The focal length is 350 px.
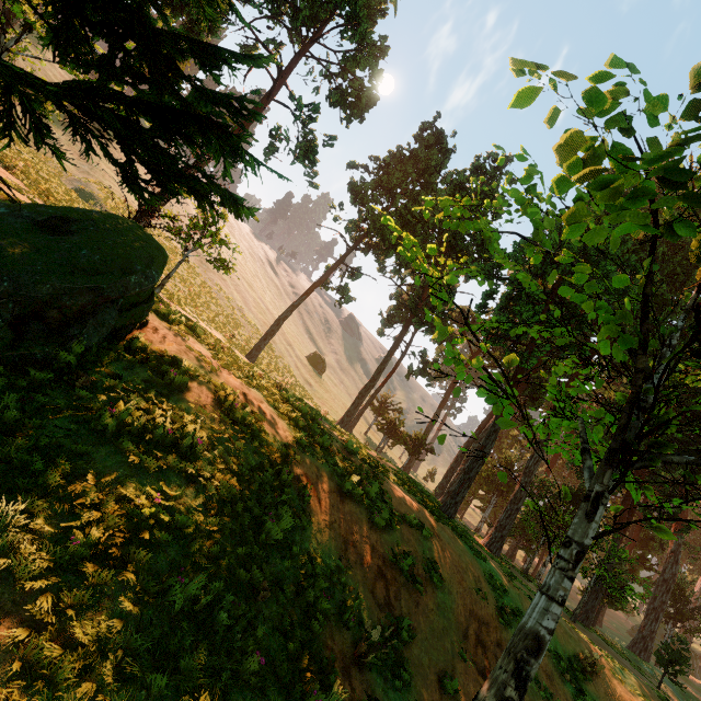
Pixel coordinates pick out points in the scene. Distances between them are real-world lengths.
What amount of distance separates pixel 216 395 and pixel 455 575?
9.63 metres

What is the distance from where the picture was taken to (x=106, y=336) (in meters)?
7.29

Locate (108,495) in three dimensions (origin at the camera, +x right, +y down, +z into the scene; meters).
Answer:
(-3.32, 1.99, 4.81)

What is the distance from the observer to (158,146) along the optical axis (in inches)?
193

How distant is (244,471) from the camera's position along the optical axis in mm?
7141

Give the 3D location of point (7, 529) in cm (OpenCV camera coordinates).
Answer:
(-383, 200, 391)

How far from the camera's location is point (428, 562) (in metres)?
10.9

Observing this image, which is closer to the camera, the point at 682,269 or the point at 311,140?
the point at 311,140

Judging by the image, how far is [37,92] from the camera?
11.5 feet

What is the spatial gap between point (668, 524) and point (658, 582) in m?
13.4

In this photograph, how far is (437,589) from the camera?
10562 mm

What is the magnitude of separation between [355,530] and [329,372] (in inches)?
2656

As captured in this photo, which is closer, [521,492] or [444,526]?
[444,526]

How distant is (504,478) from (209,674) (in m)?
5.15

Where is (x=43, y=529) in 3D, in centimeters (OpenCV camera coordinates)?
(-369, 215, 421)

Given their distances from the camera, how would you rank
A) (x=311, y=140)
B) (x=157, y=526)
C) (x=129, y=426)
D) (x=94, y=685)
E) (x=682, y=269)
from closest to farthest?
1. (x=94, y=685)
2. (x=157, y=526)
3. (x=129, y=426)
4. (x=311, y=140)
5. (x=682, y=269)

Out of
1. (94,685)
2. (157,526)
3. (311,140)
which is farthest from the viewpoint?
(311,140)

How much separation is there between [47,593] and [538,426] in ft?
33.6

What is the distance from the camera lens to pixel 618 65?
119 inches

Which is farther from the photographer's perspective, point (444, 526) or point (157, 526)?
point (444, 526)

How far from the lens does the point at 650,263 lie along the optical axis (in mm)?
3883

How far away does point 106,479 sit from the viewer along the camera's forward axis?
5.05 m

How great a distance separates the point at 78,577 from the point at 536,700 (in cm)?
1323
